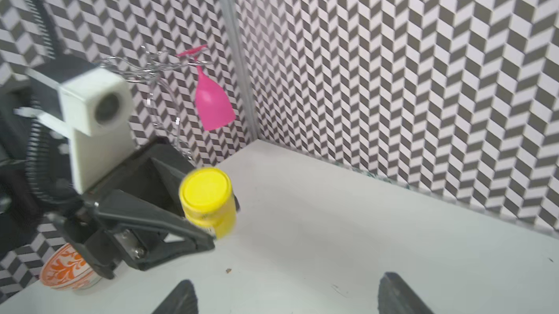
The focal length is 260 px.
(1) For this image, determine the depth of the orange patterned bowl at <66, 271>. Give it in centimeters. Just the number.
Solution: 49.7
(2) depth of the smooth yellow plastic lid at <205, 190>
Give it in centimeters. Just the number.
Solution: 16.9
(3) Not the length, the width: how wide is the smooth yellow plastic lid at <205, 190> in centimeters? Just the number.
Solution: 3.2
